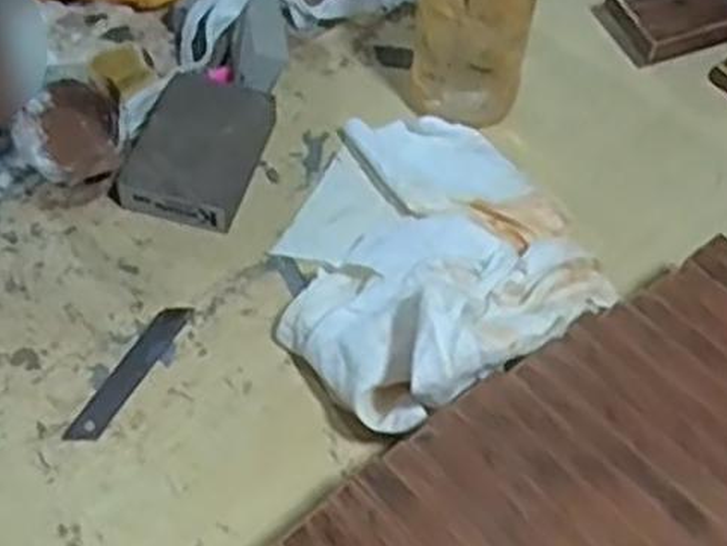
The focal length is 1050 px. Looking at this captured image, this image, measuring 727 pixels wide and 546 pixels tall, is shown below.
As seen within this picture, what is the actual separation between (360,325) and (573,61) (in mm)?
307

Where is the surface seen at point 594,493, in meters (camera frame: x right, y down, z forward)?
(0.106, 0.101, 0.484)

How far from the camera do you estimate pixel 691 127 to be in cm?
71.3

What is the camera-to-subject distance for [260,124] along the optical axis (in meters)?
0.675

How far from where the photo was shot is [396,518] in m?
0.469

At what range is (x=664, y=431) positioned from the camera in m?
0.506

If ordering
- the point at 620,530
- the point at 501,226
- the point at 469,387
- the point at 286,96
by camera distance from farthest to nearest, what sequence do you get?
the point at 286,96 > the point at 501,226 > the point at 469,387 > the point at 620,530

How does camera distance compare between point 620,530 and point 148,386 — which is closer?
point 620,530

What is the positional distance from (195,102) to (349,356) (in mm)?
225

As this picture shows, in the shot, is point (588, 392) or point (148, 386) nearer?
point (588, 392)

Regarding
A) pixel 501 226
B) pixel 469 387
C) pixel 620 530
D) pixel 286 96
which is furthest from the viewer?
pixel 286 96

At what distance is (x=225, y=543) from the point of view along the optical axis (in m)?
0.520

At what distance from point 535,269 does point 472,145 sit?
13.9cm

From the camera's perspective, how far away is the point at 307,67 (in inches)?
28.58

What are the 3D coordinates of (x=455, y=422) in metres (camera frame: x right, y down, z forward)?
(0.044, 0.071, 0.501)

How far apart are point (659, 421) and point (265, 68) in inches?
13.10

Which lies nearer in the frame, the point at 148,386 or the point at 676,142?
the point at 148,386

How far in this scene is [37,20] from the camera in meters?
0.745

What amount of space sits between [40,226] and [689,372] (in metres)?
0.379

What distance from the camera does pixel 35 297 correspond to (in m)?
0.599

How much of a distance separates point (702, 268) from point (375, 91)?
25.6 centimetres

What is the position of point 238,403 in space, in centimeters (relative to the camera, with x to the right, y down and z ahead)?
(-6.8, 7.0, 57.0)

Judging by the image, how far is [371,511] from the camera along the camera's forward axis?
1.542ft
